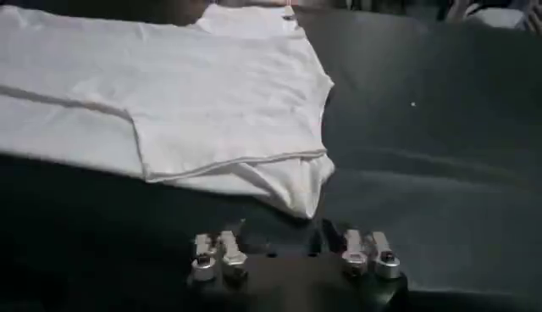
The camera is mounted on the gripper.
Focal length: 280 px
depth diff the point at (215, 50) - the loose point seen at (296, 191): 0.200 meters
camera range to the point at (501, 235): 0.240 meters
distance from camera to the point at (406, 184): 0.277 meters
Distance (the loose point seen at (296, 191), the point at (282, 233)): 0.040 meters
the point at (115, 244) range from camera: 0.230 meters
